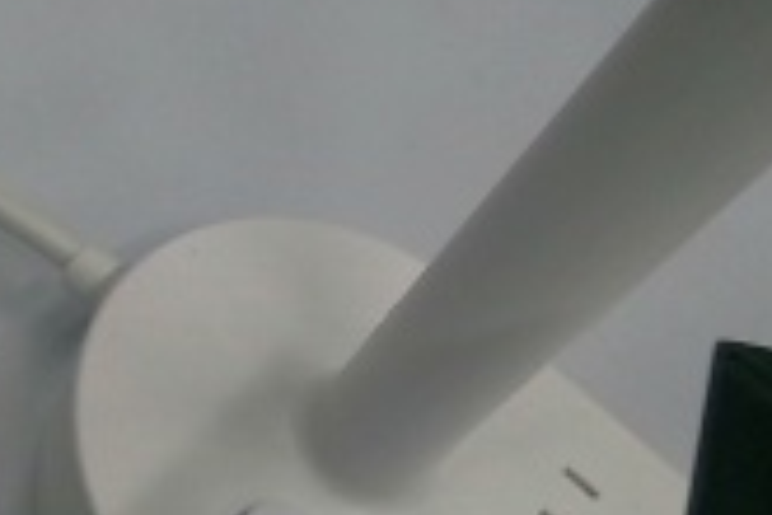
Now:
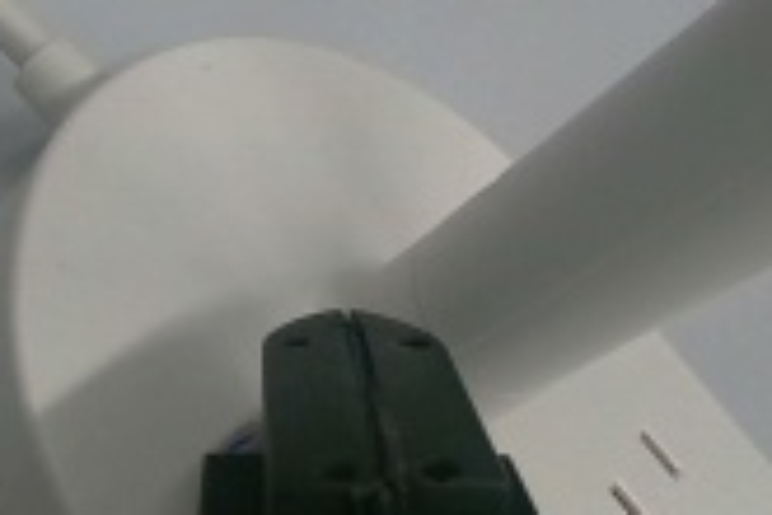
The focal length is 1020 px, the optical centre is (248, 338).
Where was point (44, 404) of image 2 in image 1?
[109, 510]
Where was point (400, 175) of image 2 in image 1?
[350, 303]
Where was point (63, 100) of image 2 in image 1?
[96, 291]
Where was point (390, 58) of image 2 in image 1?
[352, 194]
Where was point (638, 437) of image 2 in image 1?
[561, 471]
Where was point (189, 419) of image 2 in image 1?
[209, 506]
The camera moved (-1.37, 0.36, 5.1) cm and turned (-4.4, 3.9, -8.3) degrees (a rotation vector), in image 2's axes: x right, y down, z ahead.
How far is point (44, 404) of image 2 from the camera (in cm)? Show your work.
In image 1: (109, 510)
Lens distortion: small
Corrected for the turn = (109, 510) rotated by (4.4, -3.9, 8.3) degrees = (21, 405)
Parallax in x = 21 - 44 = -23 px
Pixels from centre = 21 - 248 = -227 px
Depth = (focal length * move right - pixels from centre * move ahead) / parallax = (1020 * (-1.37) - (-227) * 5.1) / (-23) = (-1397.4 - (-1157.7)) / (-23) = -239.7 / (-23) = 10.4 cm
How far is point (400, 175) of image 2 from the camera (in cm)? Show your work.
In image 1: (350, 303)
Lens distortion: small
Corrected for the turn = (350, 303) rotated by (4.4, -3.9, 8.3) degrees = (290, 235)
Parallax in x = 290 - 400 = -110 px
Pixels from centre = 290 - 248 = 42 px
Depth = (focal length * move right - pixels from centre * move ahead) / parallax = (1020 * (-1.37) - 42 * 5.1) / (-110) = (-1397.4 - 214.2) / (-110) = -1611.6 / (-110) = 14.7 cm
